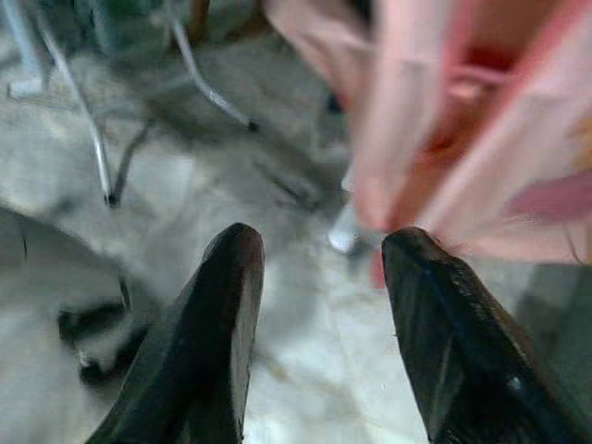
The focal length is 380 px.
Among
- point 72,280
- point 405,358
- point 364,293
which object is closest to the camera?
point 405,358

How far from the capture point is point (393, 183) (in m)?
0.320

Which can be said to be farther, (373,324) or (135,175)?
(135,175)

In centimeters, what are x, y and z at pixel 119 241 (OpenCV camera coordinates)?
(-43.0, 5.3, 91.0)

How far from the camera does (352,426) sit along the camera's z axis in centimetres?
74.2

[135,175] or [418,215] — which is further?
[135,175]

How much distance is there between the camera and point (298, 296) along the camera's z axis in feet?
2.881

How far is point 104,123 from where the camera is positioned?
3.719 feet

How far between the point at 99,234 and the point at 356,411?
71.8 cm

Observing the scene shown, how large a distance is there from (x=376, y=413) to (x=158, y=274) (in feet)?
1.856

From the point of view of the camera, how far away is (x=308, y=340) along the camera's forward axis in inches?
32.48

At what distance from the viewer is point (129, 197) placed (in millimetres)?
985

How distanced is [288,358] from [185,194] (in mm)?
505

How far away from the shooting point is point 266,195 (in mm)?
1033

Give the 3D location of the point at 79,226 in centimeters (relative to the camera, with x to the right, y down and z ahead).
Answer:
(-53.7, 1.4, 92.2)

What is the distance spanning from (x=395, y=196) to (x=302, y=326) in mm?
581

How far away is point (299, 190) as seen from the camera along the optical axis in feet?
3.464

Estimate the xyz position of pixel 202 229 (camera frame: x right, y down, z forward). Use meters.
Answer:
(-0.238, 0.025, 0.950)

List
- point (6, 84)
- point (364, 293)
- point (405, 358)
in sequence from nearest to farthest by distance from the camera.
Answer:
point (405, 358) < point (364, 293) < point (6, 84)

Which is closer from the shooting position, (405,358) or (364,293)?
(405,358)

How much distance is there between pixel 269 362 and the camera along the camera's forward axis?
79.4 centimetres

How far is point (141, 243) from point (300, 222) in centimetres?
40.1

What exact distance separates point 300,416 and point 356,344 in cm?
19.2
